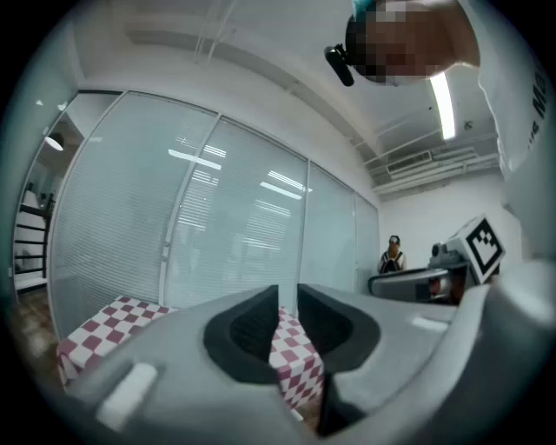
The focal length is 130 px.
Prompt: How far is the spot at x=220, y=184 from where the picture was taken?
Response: That's 40 in.

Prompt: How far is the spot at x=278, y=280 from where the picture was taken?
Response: That's 46 in.

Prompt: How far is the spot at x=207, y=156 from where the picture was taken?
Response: That's 38 in.

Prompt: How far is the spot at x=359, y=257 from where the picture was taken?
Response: That's 79 in.

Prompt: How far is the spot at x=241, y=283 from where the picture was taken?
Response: That's 38 in.

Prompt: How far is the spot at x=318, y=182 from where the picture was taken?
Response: That's 66 in.

